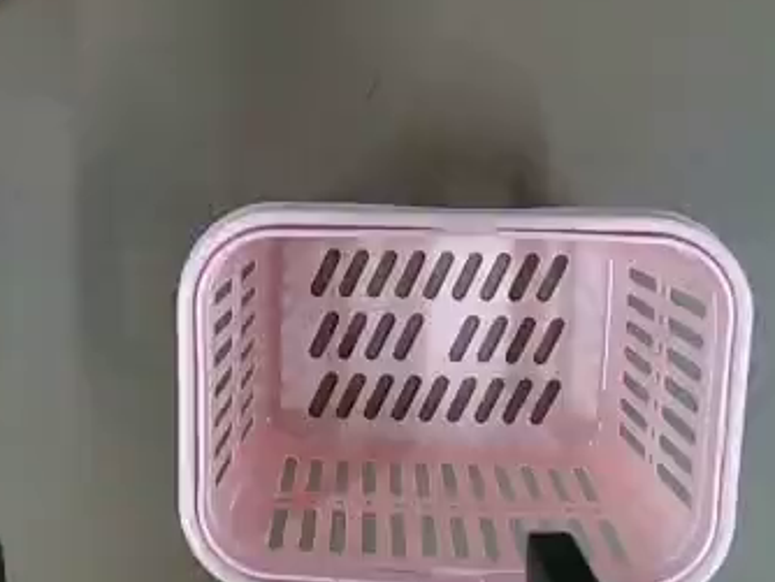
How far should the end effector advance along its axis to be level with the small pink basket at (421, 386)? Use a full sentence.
To be level with the small pink basket at (421, 386), the gripper must still advance 0.429 meters.

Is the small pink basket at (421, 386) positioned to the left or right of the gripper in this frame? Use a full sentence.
Measured against the claw, the small pink basket at (421, 386) lies right.

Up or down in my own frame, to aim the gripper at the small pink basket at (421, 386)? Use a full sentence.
For pointing at the small pink basket at (421, 386), the required vertical shift in the tool frame is down.

